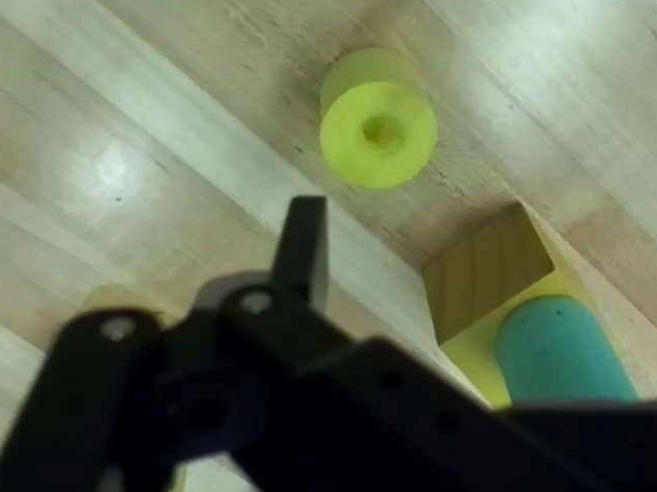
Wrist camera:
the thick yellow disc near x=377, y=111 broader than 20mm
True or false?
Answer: true
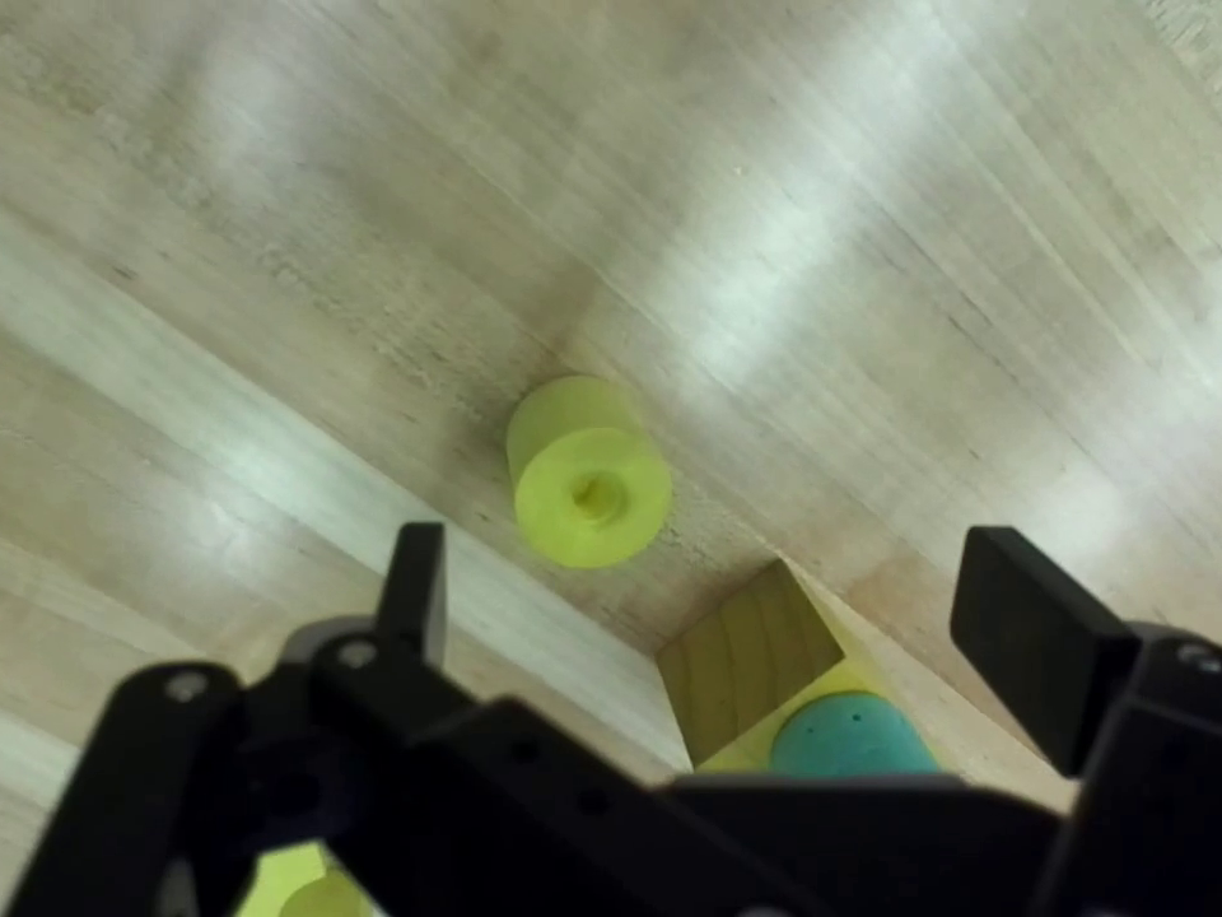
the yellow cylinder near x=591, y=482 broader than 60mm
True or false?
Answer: false
